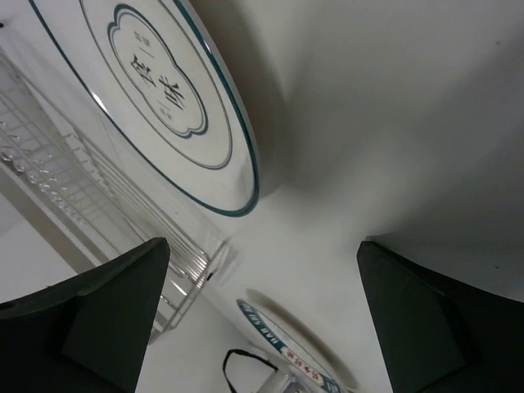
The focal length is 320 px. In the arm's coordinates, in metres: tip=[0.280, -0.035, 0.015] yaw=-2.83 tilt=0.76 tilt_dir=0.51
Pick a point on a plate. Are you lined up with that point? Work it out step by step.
Plate: at (144, 57)
Going straight down, the gripper lands at: (306, 202)
Offset right in the image: about -0.112 m
Offset up in the image: about 0.034 m
Image right, in the arm's axes = (cos(yaw), sin(yaw)) = (cos(-2.83), sin(-2.83)) = (-0.952, -0.307)
Image up, in the arm's axes = (-sin(yaw), cos(yaw)) = (0.307, -0.952)
Move = offset right * image right + offset up * image up = -0.112 * (-0.952, -0.307) + 0.034 * (0.307, -0.952) = (0.117, 0.002) m
Goal = tip + move = (0.280, -0.035) + (0.117, 0.002) = (0.397, -0.033) m
Length of the move = sqrt(0.117^2 + 0.002^2) = 0.117 m
Lined up (within 0.02 m)? 0.117 >= 0.02, so no
